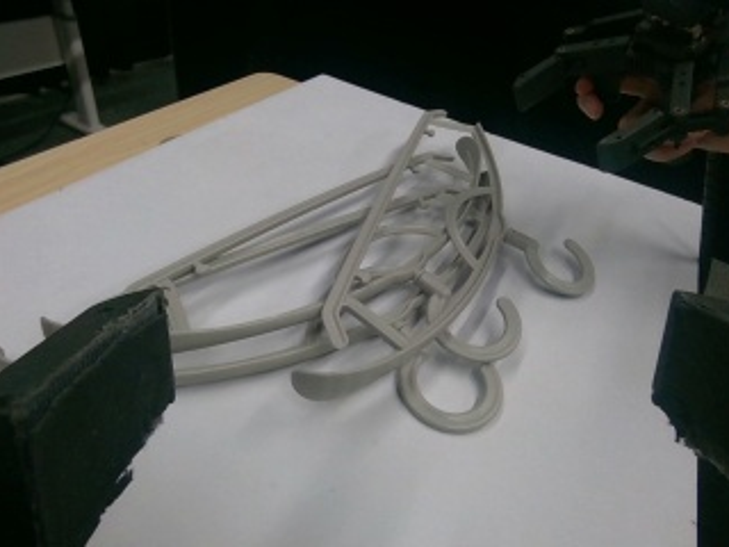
### Quick sanity check: pixel x=470, y=479 more than 48cm out from the camera? (yes/no)
no

### Quick sanity check: pixel x=477, y=178 more than 20cm out from the camera? (yes/no)
yes

### Quick sanity check: pixel x=588, y=254 more than 100cm out from the camera? (yes/no)
no

